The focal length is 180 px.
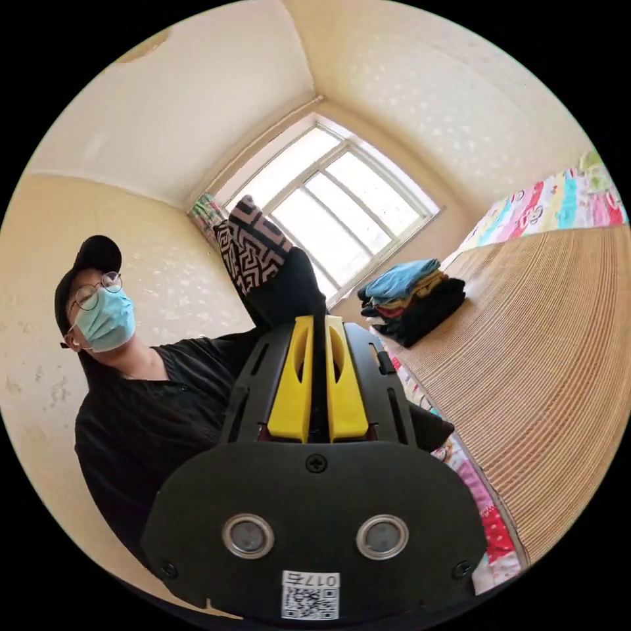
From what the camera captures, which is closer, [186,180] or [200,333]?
[200,333]

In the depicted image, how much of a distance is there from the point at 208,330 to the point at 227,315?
343 millimetres

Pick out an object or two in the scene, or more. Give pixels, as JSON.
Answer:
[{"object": "black long sleeve", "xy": [289, 288]}]

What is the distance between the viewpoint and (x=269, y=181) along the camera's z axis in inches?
83.01

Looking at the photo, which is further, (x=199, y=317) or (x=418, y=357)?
(x=199, y=317)

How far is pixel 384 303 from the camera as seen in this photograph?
0.898 meters

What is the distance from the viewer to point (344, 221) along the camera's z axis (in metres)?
2.020

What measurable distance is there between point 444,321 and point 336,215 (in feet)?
6.081

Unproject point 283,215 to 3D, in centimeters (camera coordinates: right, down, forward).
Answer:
(-42.8, -136.9, 215.7)

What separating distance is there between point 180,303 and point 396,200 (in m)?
2.499

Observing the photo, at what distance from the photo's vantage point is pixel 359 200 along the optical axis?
6.350ft

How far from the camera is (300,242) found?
7.121 feet

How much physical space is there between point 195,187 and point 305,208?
1687 mm

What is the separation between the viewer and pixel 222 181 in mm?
1985

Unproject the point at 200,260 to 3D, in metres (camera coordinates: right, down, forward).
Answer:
(-1.266, -0.656, 1.710)

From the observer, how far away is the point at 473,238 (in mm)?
1034

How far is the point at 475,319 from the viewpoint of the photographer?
0.547 meters

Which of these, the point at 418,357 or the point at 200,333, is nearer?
the point at 418,357
